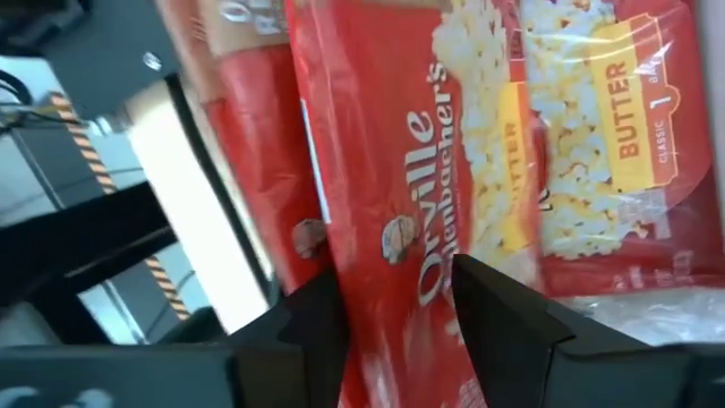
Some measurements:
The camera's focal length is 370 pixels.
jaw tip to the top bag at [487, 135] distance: 2.5 in.
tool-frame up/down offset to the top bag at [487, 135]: Up by 1.3 in.
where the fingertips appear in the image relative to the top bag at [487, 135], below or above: Below.
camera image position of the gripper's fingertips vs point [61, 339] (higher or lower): Higher.
